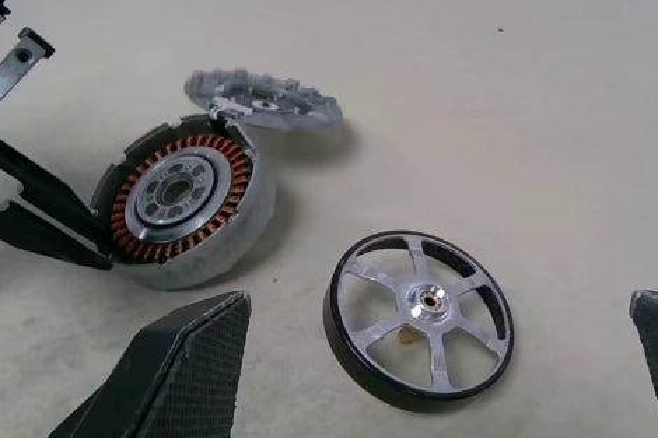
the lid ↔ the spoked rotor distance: 14.9 cm
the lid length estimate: 8.9 cm
